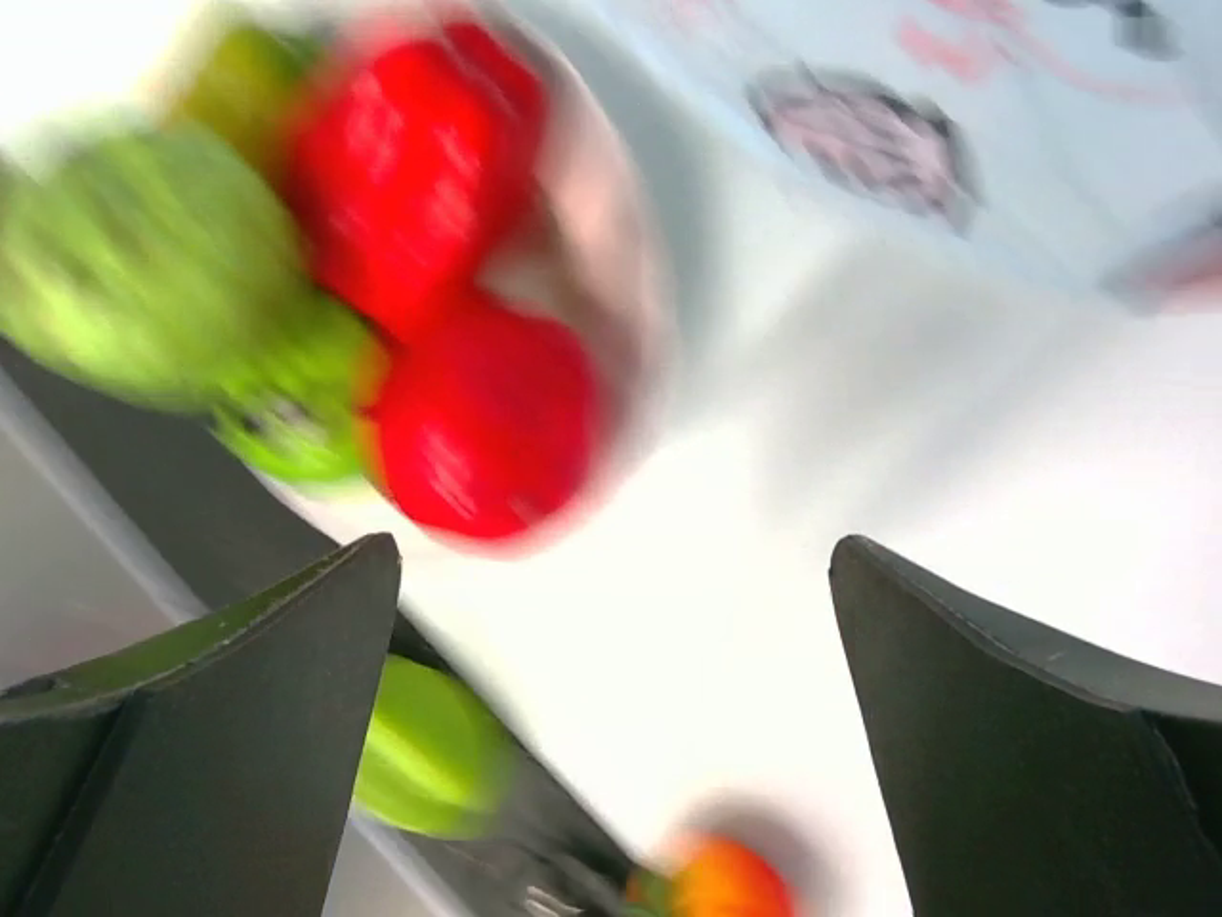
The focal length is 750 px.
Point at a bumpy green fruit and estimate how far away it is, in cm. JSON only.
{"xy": [149, 262], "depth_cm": 17.1}
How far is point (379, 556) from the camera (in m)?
0.138
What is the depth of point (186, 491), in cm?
39.1
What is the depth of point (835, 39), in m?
0.226
